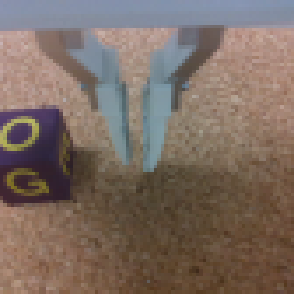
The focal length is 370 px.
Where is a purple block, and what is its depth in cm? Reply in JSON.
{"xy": [36, 148], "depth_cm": 17.3}
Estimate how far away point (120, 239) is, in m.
0.179
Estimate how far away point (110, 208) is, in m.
0.190
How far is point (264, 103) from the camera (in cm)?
22.8
